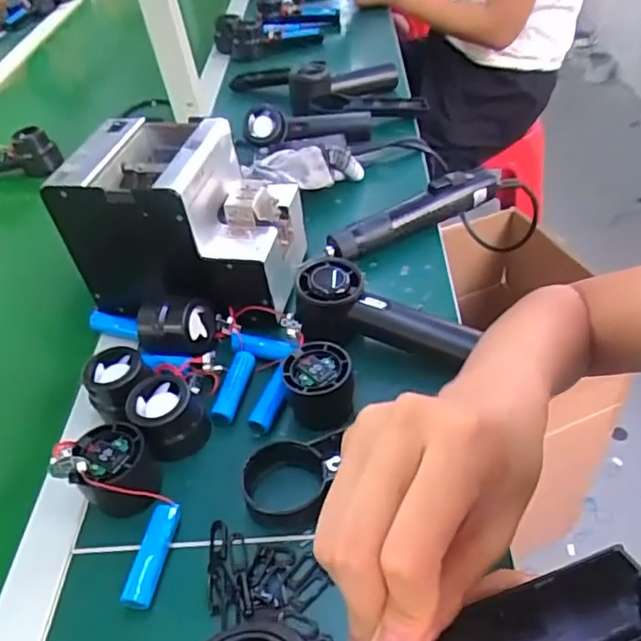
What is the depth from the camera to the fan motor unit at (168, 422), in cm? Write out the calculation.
Opposite edges: (142, 380), (196, 452)
Physical size across the line of sight ≈ 6.9 cm
Size in the image = √((196 - 142)² + (452 - 380)²) = 90 px
Focal length ≈ 590 px
Distance from the camera = focal length × physical size / size in the image = 590 × 6.9 / 90 = 45.2 cm
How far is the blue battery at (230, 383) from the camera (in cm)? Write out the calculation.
Opposite edges: (247, 351), (219, 424)
Physical size across the line of sight ≈ 6.4 cm
Size in the image = √((247 - 219)² + (424 - 351)²) = 78 px
Distance from the camera = focal length × physical size / size in the image = 590 × 6.4 / 78 = 48.4 cm
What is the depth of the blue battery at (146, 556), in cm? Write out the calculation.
Opposite edges: (168, 502), (133, 608)
Physical size across the line of sight ≈ 7.5 cm
Size in the image = √((168 - 133)² + (608 - 502)²) = 112 px
Distance from the camera = focal length × physical size / size in the image = 590 × 7.5 / 112 = 39.5 cm
